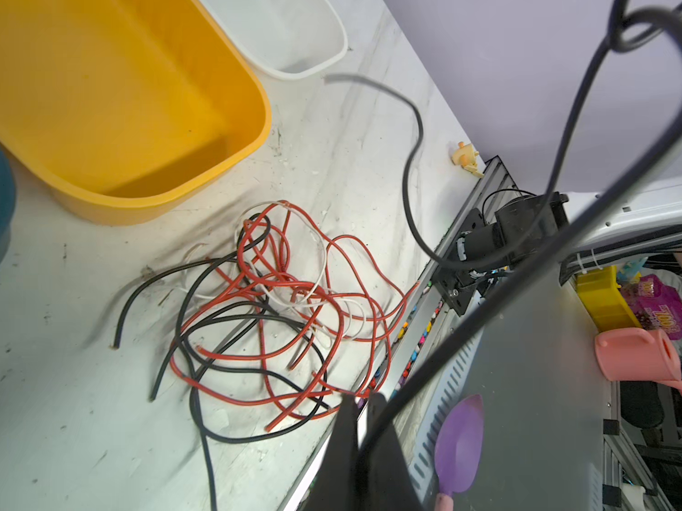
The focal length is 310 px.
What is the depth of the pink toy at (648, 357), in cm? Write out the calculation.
Real size ≈ 10.4 cm
Opposite edges: (643, 380), (656, 330)
Size in the image = √((656 - 643)² + (380 - 330)²) = 52 px
Distance = focal length × real size / size in the image = 310 × 10.4 / 52 = 62.0 cm
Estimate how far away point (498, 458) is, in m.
0.398
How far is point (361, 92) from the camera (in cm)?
45.7
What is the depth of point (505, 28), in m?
0.575
